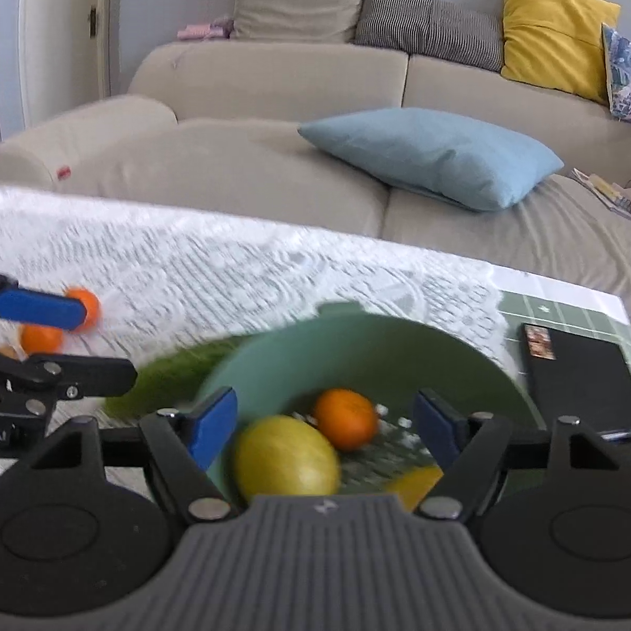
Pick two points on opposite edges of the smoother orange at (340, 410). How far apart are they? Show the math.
Actual size ≈ 4.5 cm
Opposite edges: (323, 393), (369, 441)
Size in pixels = √((369 - 323)² + (441 - 393)²) = 66 px
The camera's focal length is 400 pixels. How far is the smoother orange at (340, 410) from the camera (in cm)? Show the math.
Distance = focal length × actual size / size in pixels = 400 × 4.5 / 66 = 27.3 cm
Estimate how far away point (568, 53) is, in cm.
89.5
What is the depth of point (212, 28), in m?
1.144
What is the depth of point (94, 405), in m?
0.275
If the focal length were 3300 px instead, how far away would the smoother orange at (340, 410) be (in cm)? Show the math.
Distance = focal length × actual size / size in pixels = 3300 × 4.5 / 66 = 225.0 cm
